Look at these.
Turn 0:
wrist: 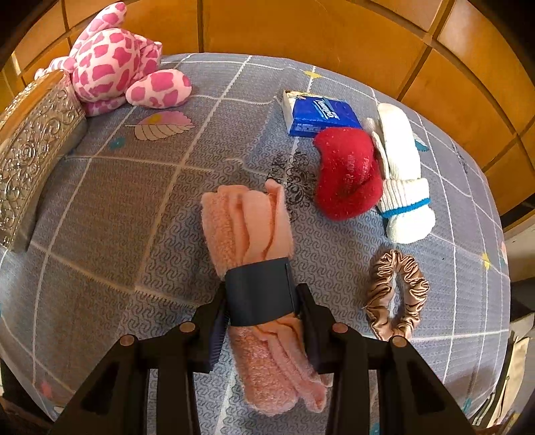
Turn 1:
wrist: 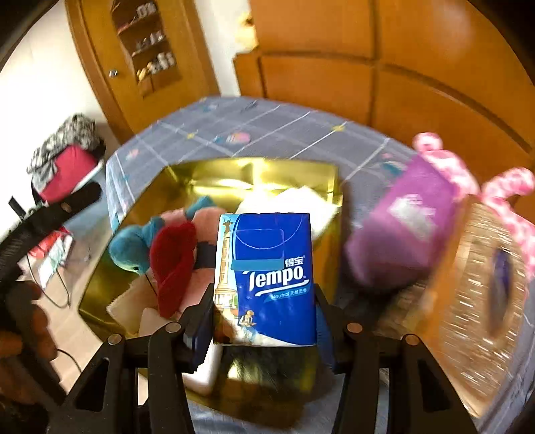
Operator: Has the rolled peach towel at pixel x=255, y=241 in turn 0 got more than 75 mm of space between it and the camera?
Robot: yes
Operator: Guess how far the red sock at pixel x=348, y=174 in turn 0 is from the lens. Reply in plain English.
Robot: Around 140 mm.
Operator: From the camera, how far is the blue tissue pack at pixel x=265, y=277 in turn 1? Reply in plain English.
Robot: I'd say 102 mm.
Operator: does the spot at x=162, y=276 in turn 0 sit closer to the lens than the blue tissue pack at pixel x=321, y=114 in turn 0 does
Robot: yes
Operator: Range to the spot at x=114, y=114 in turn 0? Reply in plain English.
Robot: Depth: 170 mm.
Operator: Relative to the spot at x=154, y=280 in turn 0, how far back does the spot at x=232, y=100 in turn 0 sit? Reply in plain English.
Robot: It's 82 mm farther away.
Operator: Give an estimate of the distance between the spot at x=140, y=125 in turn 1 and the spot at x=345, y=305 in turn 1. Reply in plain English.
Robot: Looks like 1926 mm.
